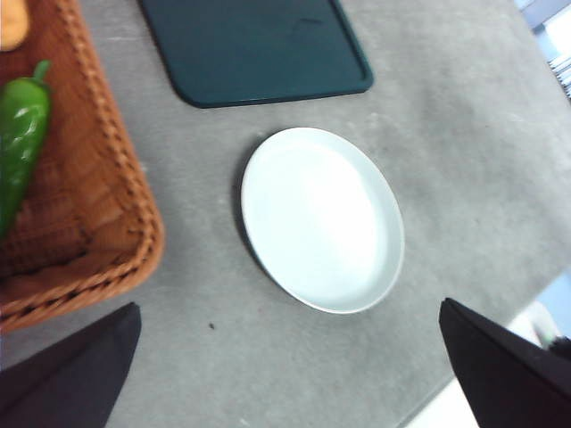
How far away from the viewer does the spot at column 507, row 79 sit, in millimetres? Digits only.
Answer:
746
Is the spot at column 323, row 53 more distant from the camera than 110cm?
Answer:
No.
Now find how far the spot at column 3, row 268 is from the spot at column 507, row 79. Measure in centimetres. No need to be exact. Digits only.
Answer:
81
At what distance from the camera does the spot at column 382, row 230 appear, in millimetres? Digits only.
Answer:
438
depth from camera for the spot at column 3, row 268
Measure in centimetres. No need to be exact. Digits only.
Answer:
25
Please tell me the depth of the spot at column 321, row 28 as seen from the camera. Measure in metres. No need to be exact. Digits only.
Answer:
0.51
